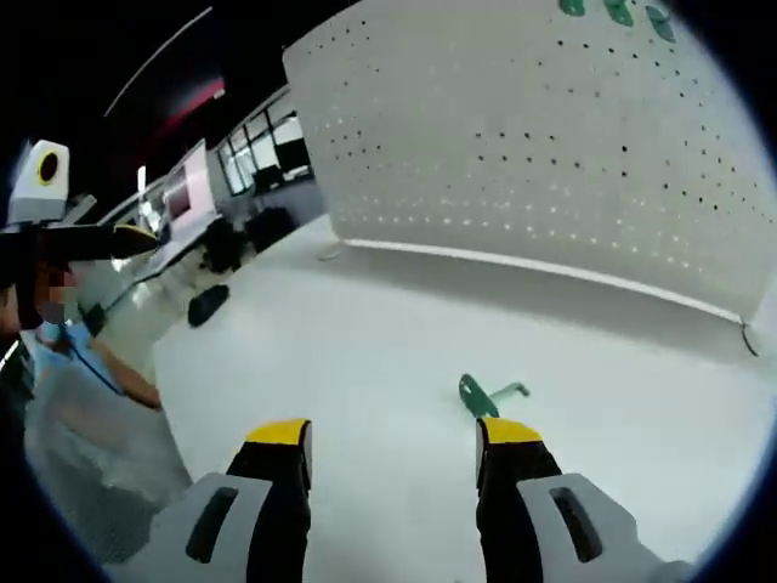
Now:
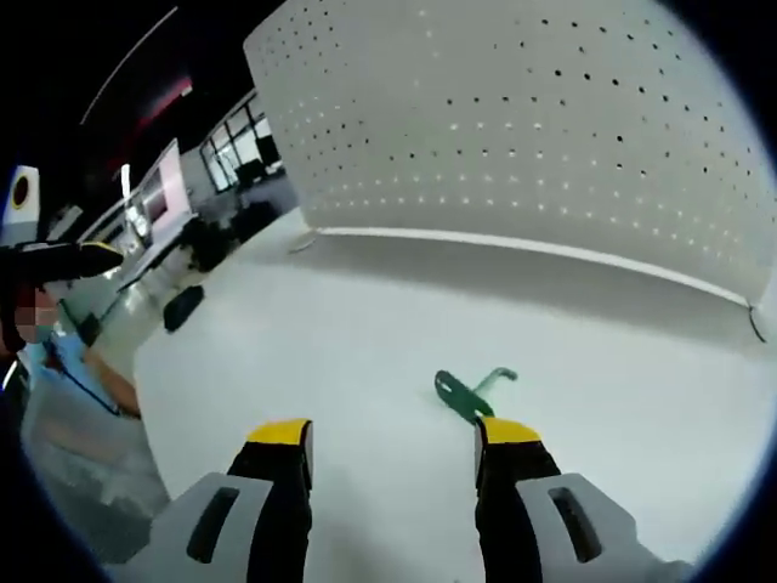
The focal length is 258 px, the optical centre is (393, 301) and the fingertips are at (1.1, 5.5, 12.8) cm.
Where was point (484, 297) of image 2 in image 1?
[502, 311]
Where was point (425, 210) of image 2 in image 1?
[448, 230]
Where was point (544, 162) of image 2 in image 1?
[555, 192]
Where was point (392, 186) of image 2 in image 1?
[419, 206]
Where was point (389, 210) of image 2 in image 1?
[416, 228]
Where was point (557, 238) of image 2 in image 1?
[564, 260]
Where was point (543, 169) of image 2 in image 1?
[554, 198]
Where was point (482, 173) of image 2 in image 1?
[500, 199]
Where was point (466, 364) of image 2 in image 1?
[484, 373]
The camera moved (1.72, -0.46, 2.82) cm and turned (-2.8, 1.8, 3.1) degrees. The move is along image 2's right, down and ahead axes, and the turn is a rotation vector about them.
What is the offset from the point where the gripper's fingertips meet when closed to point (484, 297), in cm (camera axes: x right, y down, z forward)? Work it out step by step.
Same point in image 1: (502, 311)
Lens distortion: small
Corrected for the turn = (502, 311) rotated by (2.8, -1.8, -3.1) degrees = (493, 293)
Parallax in x = 493 - 484 = 9 px, too small to triangulate
Depth by eye ~ 20.3 cm
Right of the camera ~ 7.5 cm
Down from the camera ~ -0.3 cm
From the fingertips = (right, down, depth) - fingertips = (7.5, -0.3, 20.3) - (1.1, 5.5, 12.8) = (6.4, -5.8, 7.5) cm
If I closed now, would that point be between the fingertips? no
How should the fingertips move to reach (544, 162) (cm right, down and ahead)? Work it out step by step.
Same point in image 1: (555, 192)
Lens distortion: too large to triangulate
Depth by eye ~ 17.2 cm
Right of the camera ~ 13.1 cm
Down from the camera ~ -12.1 cm
From the fingertips = (right, down, depth) - fingertips = (13.1, -12.1, 17.2) - (1.1, 5.5, 12.8) = (12.0, -17.6, 4.4) cm
If I closed now, would that point be between the fingertips? no
